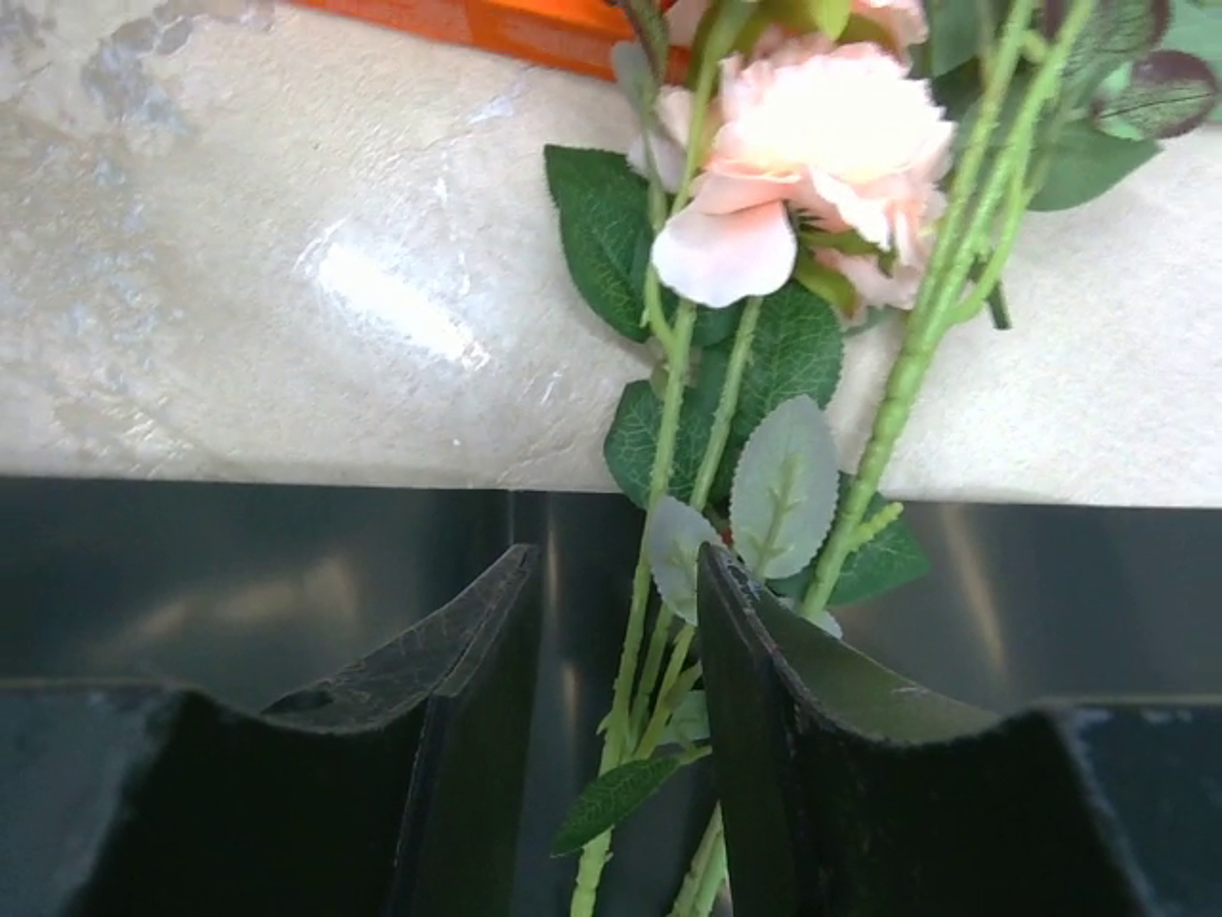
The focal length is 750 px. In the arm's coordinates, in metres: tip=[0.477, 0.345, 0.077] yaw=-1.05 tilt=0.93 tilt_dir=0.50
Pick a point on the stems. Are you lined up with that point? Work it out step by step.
Stems: at (648, 681)
Where the gripper would land, going straight down: (616, 548)
Gap right in the picture ≈ 0.007 m
Gap up in the picture ≈ -0.030 m
Picture right, in the arm's axes = (cos(yaw), sin(yaw)) = (cos(-1.05), sin(-1.05)) = (0.498, -0.867)
Picture up, in the arm's axes = (-sin(yaw), cos(yaw)) = (0.867, 0.498)
Move = gap right × picture right + gap up × picture up = 0.007 × (0.498, -0.867) + (-0.030) × (0.867, 0.498) = (-0.023, -0.021) m
Goal = tip + move = (0.477, 0.345) + (-0.023, -0.021) = (0.454, 0.324) m
Length of the move = √((-0.023)² + (-0.021)²) = 0.031 m
Lined up (within 0.02 m)? 0.031 ≥ 0.02, so no
